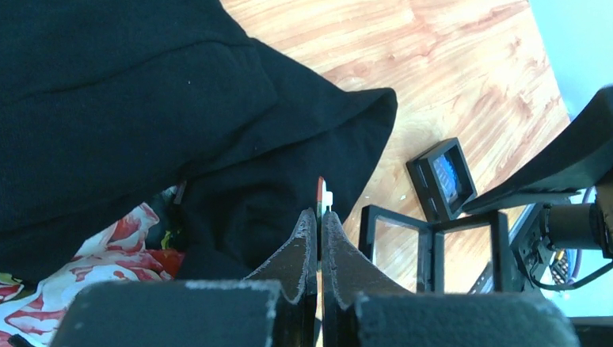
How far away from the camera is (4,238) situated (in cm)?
11.5

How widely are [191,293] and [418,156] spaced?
331 millimetres

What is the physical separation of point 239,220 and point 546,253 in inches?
17.92

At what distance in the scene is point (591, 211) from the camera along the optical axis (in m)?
0.414

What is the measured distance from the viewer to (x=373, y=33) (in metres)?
0.332

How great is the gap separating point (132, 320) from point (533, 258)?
52.4cm

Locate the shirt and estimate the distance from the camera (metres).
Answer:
(101, 87), 0.143 metres

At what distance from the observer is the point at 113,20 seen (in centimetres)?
16.1

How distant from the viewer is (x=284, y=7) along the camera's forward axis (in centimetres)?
27.7

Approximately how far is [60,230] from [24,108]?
0.045 metres

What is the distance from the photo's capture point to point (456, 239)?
1.184 feet

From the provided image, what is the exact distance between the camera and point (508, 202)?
0.209 metres

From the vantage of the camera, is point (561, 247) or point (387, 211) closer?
point (387, 211)

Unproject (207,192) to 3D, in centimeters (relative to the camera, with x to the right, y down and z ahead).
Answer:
(-5.6, 1.1, 19.7)

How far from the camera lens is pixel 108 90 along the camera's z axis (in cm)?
14.5

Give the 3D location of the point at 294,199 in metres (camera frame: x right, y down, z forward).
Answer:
(-0.007, 0.016, 0.214)

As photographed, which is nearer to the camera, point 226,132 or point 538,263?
point 226,132

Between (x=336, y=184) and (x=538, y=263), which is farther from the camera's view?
(x=538, y=263)
